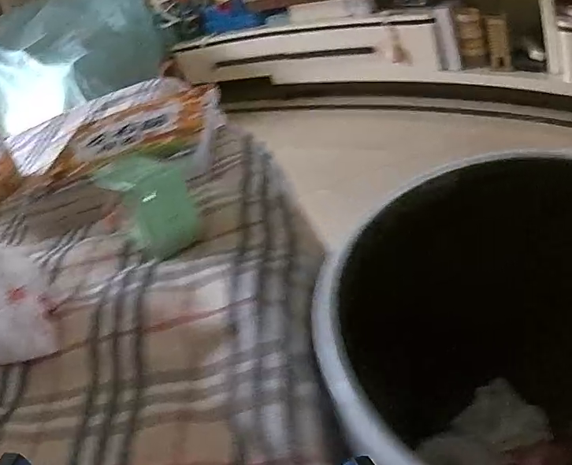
Question: What's the z-distance of the spot at pixel (225, 258) from the camera in metres?
Answer: About 0.25 m

Question: Between the spot at pixel (53, 98) and the spot at pixel (186, 373), what's closest to the camera?
Answer: The spot at pixel (186, 373)

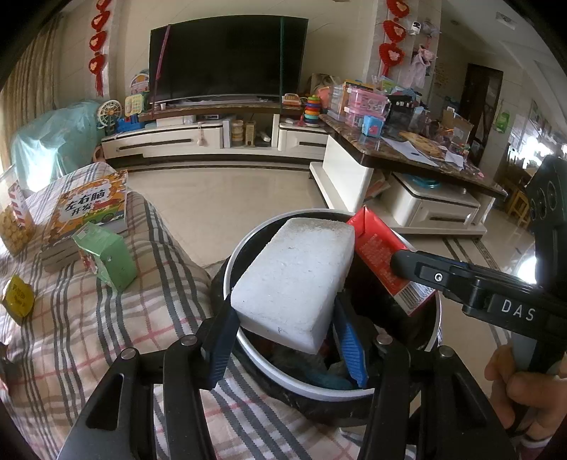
Question: What's the z-distance of the spot at pixel (439, 237) from the camera in metres?
Answer: About 1.10 m

Question: Between the spot at pixel (357, 88) and the spot at pixel (448, 127), what's closest to the camera?
Answer: The spot at pixel (357, 88)

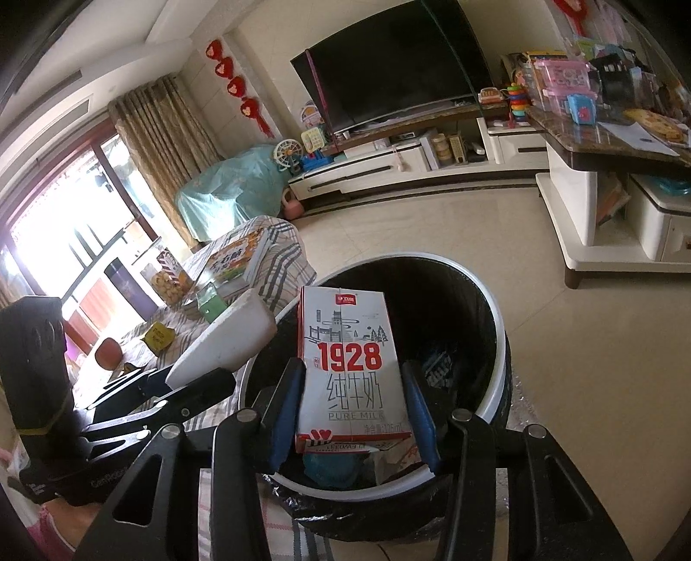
Question: What's the z-distance of the spot at pixel (283, 445) from the camera in metres?
Answer: About 0.08 m

Question: Between the spot at pixel (389, 141) and the spot at pixel (515, 127), what's closest to the camera?
Answer: The spot at pixel (515, 127)

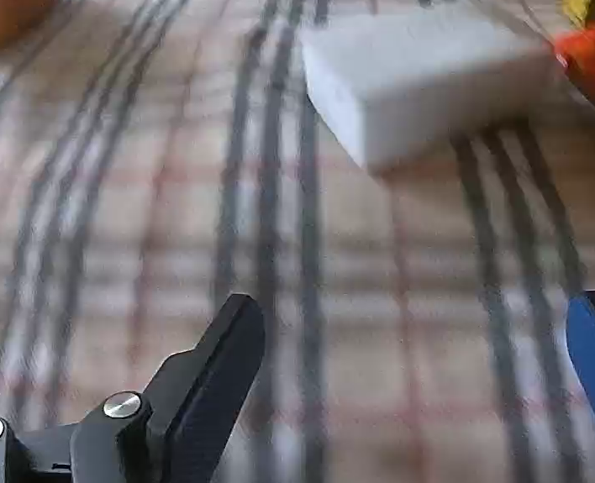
Question: What's the z-distance of the spot at pixel (9, 282) from the camera in metres?
Answer: About 0.16 m

Question: Between the spot at pixel (167, 207) and the spot at pixel (414, 322), what's closest to the camera?
Answer: The spot at pixel (414, 322)

